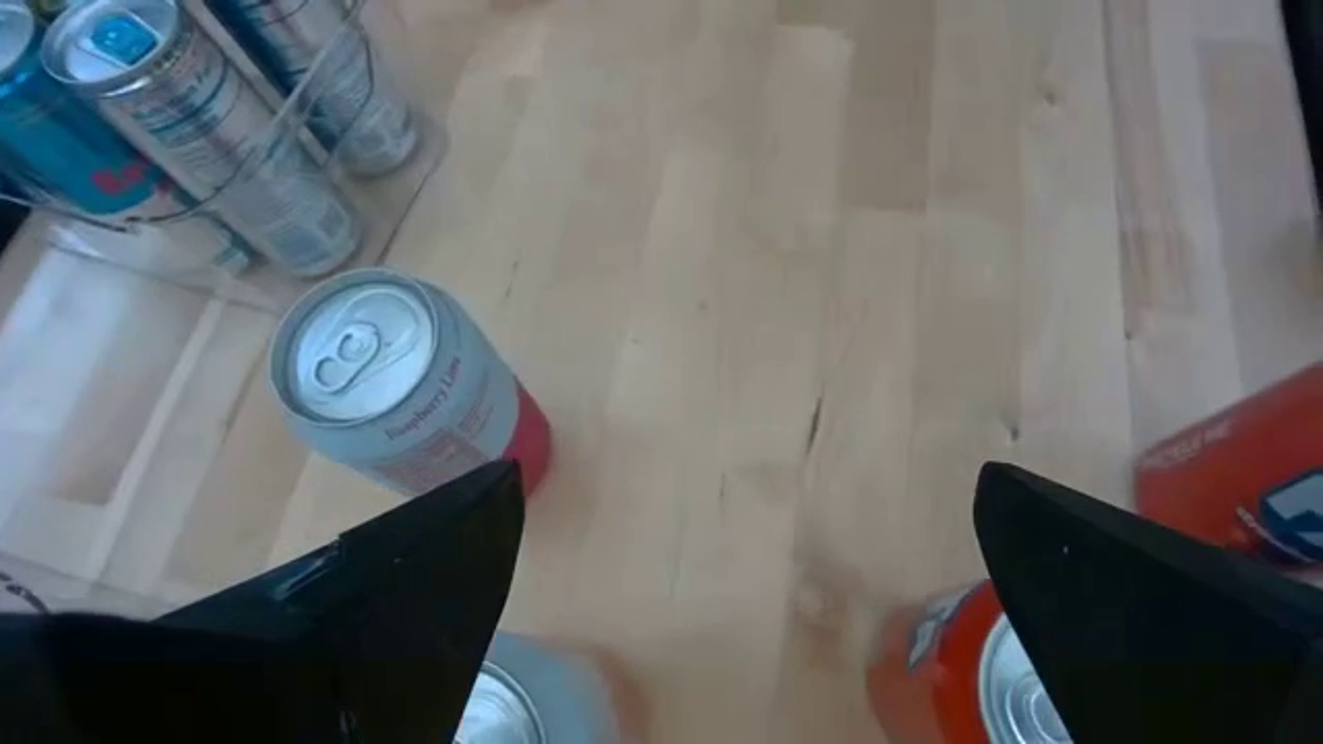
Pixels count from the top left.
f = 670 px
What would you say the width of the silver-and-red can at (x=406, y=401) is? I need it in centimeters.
6.3 cm
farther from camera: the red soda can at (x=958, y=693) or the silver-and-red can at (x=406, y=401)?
the silver-and-red can
